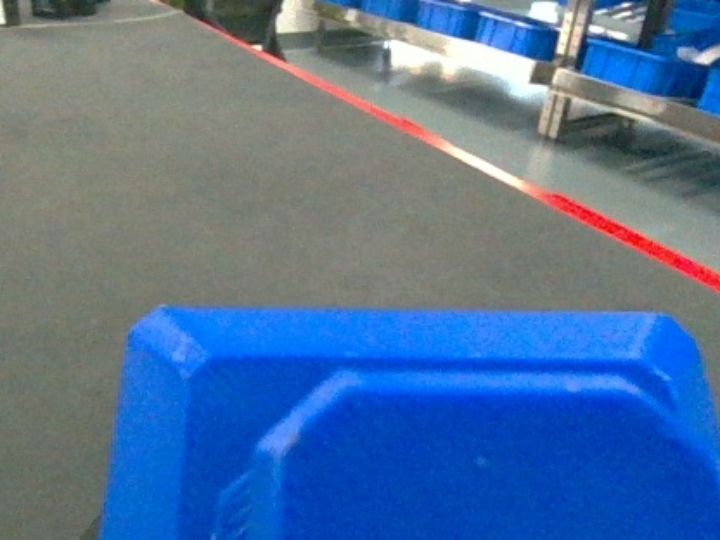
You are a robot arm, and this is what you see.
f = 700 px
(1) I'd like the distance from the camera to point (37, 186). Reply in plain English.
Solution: I'd say 66.5 centimetres.
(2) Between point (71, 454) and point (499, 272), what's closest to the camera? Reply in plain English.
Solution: Point (71, 454).
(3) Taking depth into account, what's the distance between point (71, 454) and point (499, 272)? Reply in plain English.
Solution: Looks like 37.0 centimetres.
